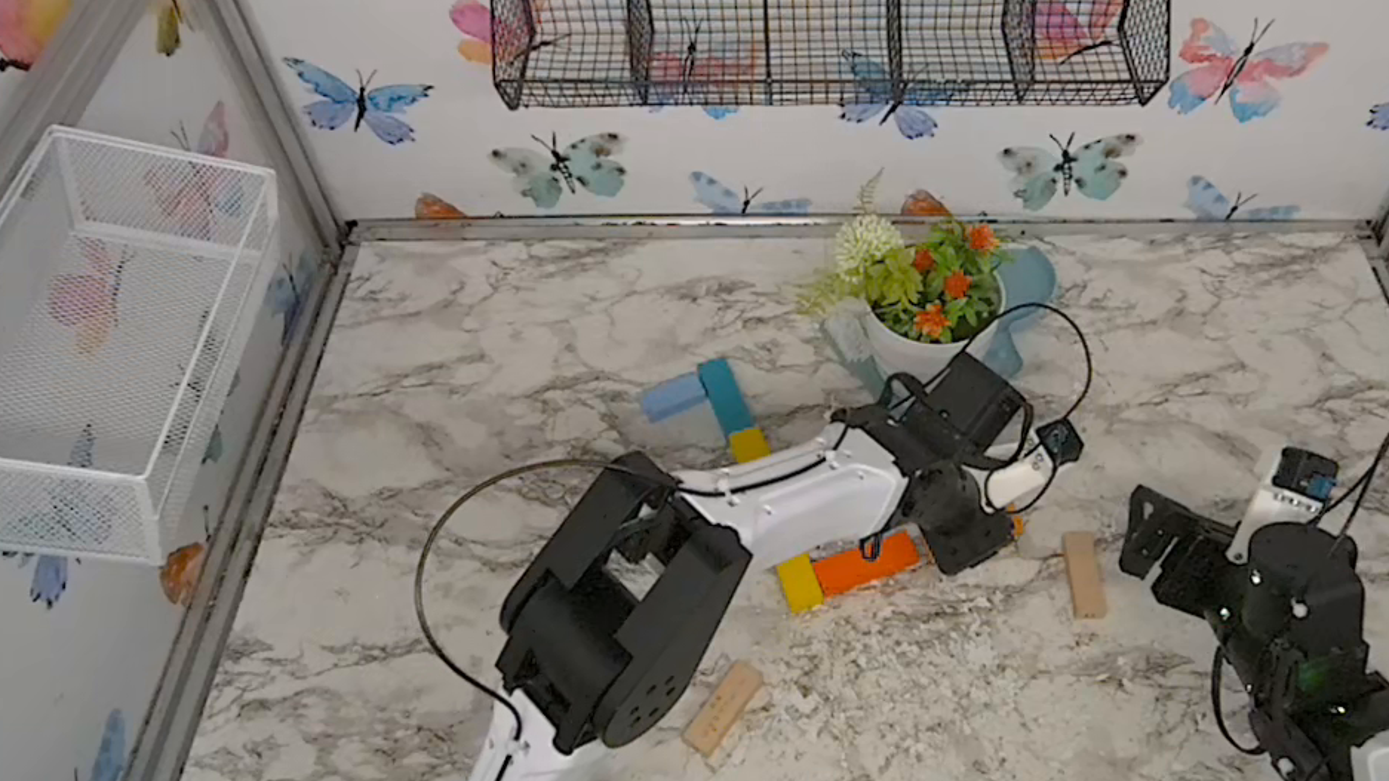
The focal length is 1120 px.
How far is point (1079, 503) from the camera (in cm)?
102.1
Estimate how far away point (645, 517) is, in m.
0.609
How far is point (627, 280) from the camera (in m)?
1.196
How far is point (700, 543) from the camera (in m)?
0.563
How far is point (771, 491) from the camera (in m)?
0.630
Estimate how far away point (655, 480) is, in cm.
58.9
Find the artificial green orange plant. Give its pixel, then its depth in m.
(945, 285), 0.984 m
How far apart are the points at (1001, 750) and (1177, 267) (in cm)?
57.6
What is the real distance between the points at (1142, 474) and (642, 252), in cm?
57.5
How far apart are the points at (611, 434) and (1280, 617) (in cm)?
61.5
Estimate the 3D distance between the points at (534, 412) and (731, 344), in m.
0.207
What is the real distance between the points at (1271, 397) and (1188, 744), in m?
0.372
